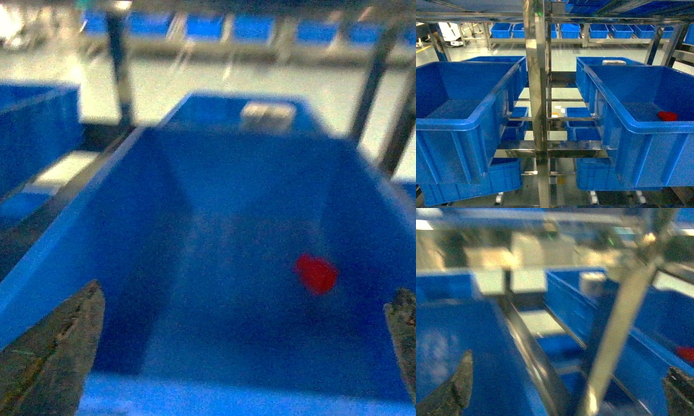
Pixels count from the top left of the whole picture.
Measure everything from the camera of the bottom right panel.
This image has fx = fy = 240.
Prompt: What's the approach-axis offset to the rack at (x=616, y=338) from the fingertips? Round it.
Response: 19 centimetres.

Prompt: Is the rack at (x=616, y=338) right of the gripper or left of it?
Response: Right.

